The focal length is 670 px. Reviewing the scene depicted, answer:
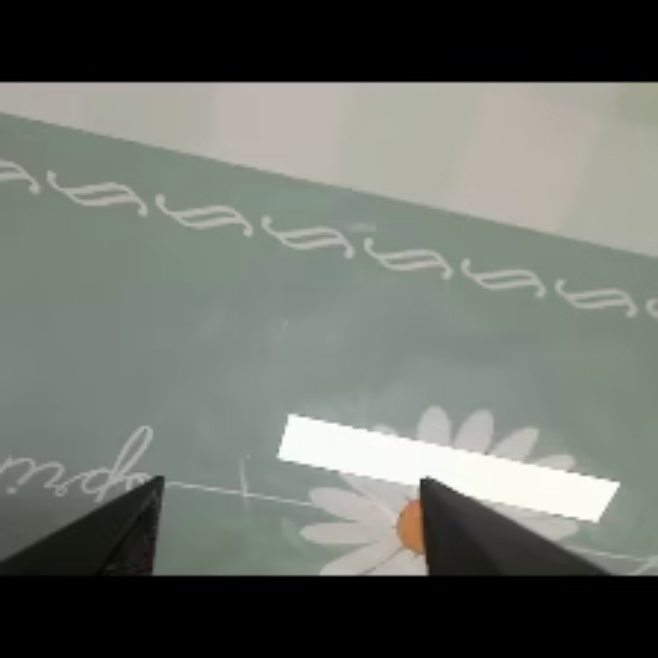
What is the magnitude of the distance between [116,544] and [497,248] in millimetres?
161

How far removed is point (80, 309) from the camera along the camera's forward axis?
9.61 inches

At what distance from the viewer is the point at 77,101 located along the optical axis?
0.208 metres

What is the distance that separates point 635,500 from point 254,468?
164 mm

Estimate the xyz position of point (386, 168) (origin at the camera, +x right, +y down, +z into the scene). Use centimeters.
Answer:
(3.3, -6.5, 22.1)

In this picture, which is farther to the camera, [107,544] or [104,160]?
[104,160]

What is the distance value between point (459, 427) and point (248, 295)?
0.332 ft

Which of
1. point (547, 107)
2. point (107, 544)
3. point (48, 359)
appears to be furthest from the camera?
point (48, 359)

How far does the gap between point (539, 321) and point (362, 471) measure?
92 mm

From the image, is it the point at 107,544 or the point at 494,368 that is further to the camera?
the point at 494,368

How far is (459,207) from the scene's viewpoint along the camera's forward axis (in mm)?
228

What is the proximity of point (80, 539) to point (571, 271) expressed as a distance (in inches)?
7.37

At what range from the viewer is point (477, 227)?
231 mm

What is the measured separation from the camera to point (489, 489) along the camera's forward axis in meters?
0.285

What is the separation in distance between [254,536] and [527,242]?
0.545 feet

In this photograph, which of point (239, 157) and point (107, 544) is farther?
point (239, 157)

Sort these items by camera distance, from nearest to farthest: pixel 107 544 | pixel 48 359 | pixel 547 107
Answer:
pixel 107 544
pixel 547 107
pixel 48 359

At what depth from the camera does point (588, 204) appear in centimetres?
22.9

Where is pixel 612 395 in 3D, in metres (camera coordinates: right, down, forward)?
(0.128, 0.011, 0.264)

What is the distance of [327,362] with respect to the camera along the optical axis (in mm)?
256

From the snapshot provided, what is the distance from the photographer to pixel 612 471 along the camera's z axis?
0.282 metres

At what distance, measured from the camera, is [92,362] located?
0.838ft

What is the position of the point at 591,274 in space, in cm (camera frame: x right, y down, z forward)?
(10.9, -3.3, 24.1)
